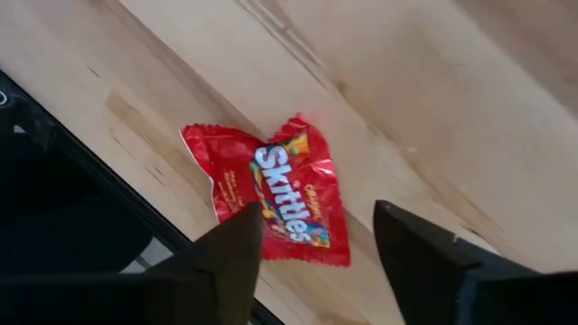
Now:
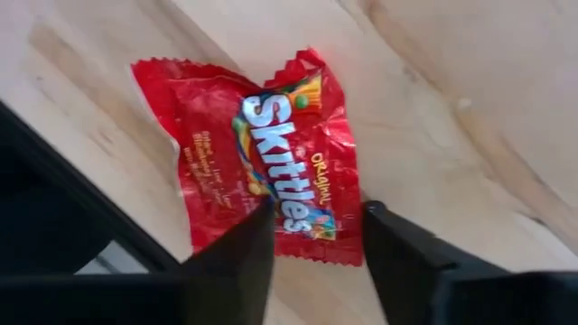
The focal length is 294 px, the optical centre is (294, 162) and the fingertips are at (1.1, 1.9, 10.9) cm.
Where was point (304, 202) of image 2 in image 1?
[302, 219]
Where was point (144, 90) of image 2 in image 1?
[189, 144]
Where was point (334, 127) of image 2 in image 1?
[320, 166]
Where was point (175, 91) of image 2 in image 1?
[210, 144]
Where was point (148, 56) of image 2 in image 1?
[192, 122]
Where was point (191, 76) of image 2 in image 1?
[220, 134]
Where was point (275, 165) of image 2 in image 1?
[279, 194]
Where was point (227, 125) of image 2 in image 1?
[245, 167]
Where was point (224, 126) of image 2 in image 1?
[244, 168]
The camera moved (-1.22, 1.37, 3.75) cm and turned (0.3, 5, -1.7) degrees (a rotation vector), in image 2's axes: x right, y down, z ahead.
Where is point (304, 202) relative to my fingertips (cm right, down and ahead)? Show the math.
Match in image 1: (302, 219)
Lens distortion: small
Without the rotation = (302, 219) rotated by (-0.3, -5, 1.7) degrees = (275, 221)
Shift in x = 275 - 304 = -29 px
Pixels from centre = 275 - 294 = -19 px
Depth = (focal length * move right - pixels from centre * move ahead) / shift = (294 * (-1.22) - (-19) * 3.75) / (-29) = (-358.68 - (-71.25)) / (-29) = -287.43 / (-29) = 9.9 cm
Right of the camera = (x - centre x) * depth / focal length = (304 - 294) * 9.9 / 294 = 0.3 cm
Down from the camera = (y - centre y) * depth / focal length = (202 - 162) * 9.9 / 294 = 1.3 cm
From the fingertips = (right, down, depth) - fingertips = (0.3, 1.3, 9.9) - (1.1, 1.9, 10.9) = (-0.8, -0.6, -1.0) cm
Between the fingers? yes
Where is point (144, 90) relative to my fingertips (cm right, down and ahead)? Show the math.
Match in image 1: (189, 144)
Lens distortion: small
Without the rotation = (189, 144) rotated by (-0.3, -5, 1.7) degrees = (160, 141)
Shift in y = 141 - 90 = 51 px
Pixels from centre = 141 - 162 = -21 px
Depth = (focal length * move down - pixels from centre * move ahead) / shift = (294 * 1.37 - (-21) * 3.75) / 51 = (402.78 - (-78.75)) / 51 = 481.53 / 51 = 9.4 cm
Right of the camera = (x - centre x) * depth / focal length = (144 - 294) * 9.4 / 294 = -4.8 cm
Down from the camera = (y - centre y) * depth / focal length = (90 - 162) * 9.4 / 294 = -2.3 cm
From the fingertips = (right, down, depth) - fingertips = (-4.8, -2.3, 9.4) - (1.1, 1.9, 10.9) = (-5.9, -4.2, -1.5) cm
Between the fingers? no
